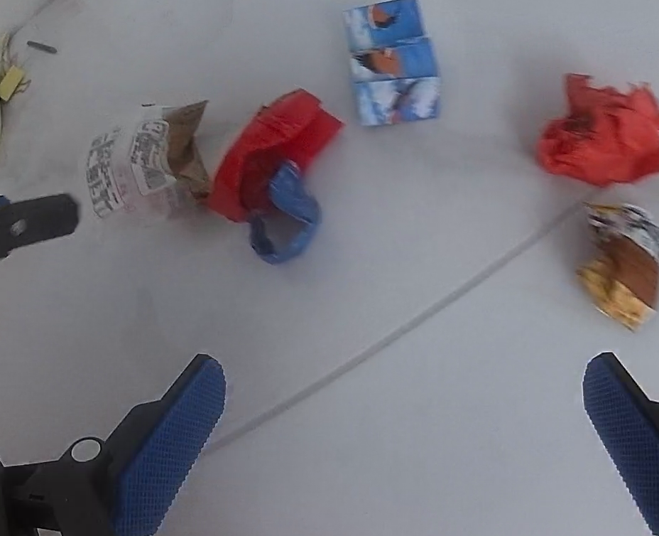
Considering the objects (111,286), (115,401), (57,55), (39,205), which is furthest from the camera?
(57,55)

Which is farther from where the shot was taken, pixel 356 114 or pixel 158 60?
pixel 158 60

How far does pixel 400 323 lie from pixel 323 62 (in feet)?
0.658

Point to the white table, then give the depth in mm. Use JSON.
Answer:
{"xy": [476, 479], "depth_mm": 182}

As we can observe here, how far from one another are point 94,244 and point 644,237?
1.163ft

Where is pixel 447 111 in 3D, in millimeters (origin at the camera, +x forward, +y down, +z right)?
(255, -98, 72)

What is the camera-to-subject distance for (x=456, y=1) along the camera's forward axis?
292mm

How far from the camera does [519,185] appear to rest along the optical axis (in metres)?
0.226

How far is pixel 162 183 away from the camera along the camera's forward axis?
0.257 meters

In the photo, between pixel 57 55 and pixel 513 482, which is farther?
pixel 57 55

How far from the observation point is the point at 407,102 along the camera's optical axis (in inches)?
9.63

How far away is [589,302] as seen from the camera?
193 millimetres

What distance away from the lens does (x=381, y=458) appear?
0.197m

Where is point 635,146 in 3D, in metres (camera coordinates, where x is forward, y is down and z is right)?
(0.189, -0.065, 0.165)

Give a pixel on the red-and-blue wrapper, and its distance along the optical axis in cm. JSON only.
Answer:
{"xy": [273, 166], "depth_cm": 23.5}

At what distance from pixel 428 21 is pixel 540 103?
115mm

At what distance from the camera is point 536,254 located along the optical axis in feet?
0.689

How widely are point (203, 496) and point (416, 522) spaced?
0.376ft

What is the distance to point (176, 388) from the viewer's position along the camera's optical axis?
97 mm

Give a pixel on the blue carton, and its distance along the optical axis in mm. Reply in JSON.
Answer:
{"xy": [394, 63], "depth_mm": 230}
